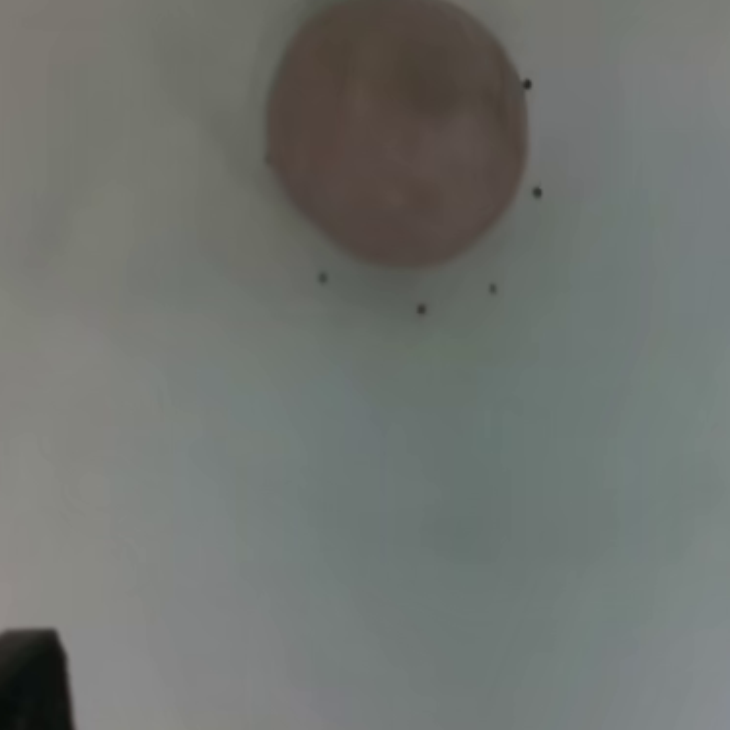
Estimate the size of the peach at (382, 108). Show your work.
True size ≈ 7.1 cm
Edges: (300, 26), (495, 222)
Apparent size = √((495 - 300)² + (222 - 26)²) = 276 px
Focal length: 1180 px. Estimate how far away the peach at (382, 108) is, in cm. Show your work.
Distance = focal length · true size / apparent size = 1180 · 7.1 / 276 = 30.4 cm
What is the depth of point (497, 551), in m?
0.32
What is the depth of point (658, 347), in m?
0.33
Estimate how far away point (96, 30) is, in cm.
34.4
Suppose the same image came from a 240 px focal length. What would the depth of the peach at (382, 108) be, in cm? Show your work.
Distance = focal length · true size / apparent size = 240 · 7.1 / 276 = 6.2 cm
